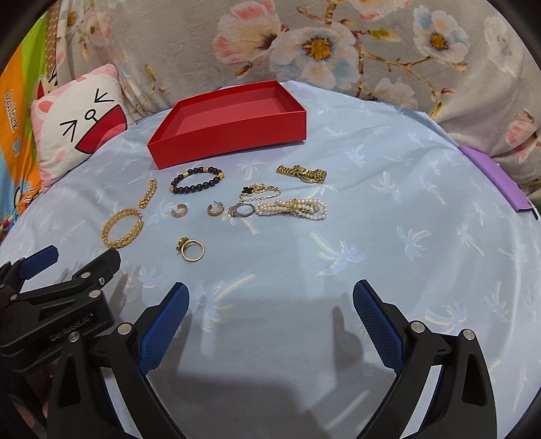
Operator: depth from camera for point x=423, y=292
[metres]
Robot: approx. 0.132 metres
Operator: Okay, point x=412, y=297 versus point x=127, y=191: which one's closer to the camera?
Robot: point x=412, y=297
Operator: the depth at point x=227, y=84 in metres?
Robot: approx. 0.475 metres
Operator: Out of point x=290, y=104 and point x=249, y=234, which one is the farther away?
Robot: point x=290, y=104
Operator: What's the z-distance of point x=285, y=284 from the camera in metres?
Robot: approx. 0.150 metres
